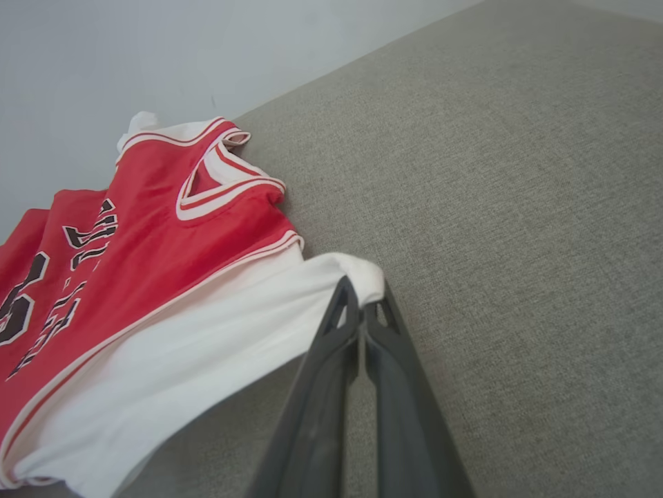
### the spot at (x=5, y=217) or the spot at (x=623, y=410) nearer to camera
The spot at (x=623, y=410)

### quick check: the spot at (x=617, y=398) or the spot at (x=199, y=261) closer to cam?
The spot at (x=617, y=398)

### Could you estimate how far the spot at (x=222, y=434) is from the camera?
About 147 mm

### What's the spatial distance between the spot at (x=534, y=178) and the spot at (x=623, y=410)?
About 109 mm

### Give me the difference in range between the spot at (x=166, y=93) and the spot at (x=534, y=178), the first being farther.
About 402 mm

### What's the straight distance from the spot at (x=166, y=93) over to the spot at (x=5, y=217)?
About 407 mm

